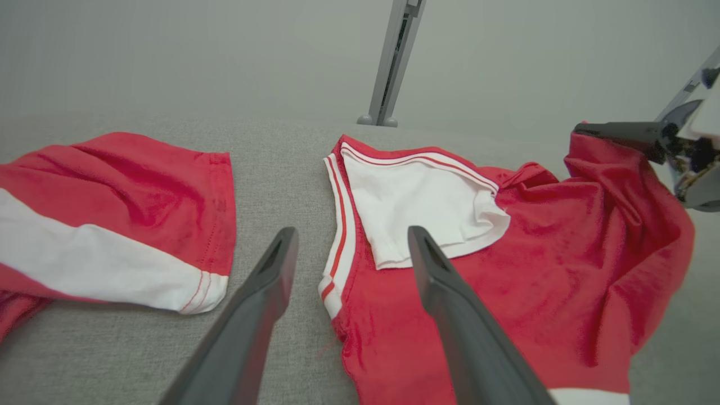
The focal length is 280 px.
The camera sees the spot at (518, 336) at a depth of 170 mm.
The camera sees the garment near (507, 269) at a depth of 204 mm.
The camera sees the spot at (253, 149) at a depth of 287 mm.
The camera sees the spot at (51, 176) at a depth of 163 mm.
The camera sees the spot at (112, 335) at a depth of 138 mm.
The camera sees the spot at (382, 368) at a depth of 139 mm.
